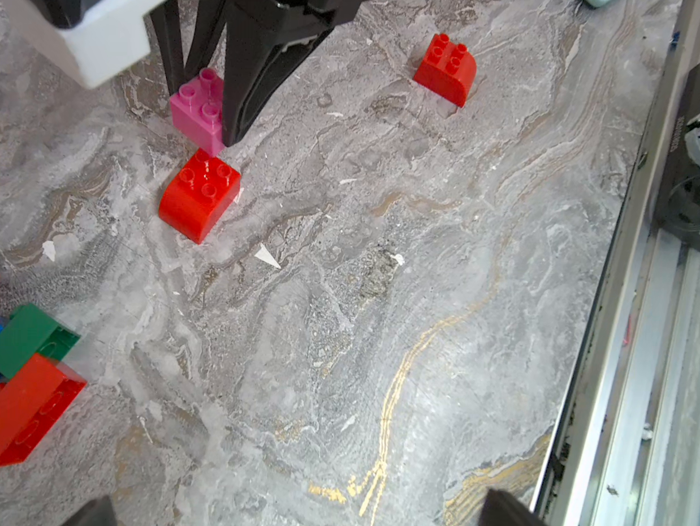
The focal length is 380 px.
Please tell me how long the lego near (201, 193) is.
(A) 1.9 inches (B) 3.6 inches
(A) 1.9 inches
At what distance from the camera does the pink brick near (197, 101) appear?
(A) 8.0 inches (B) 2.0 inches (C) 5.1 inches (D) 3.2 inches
(A) 8.0 inches
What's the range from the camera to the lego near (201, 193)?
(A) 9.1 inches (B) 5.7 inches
(A) 9.1 inches
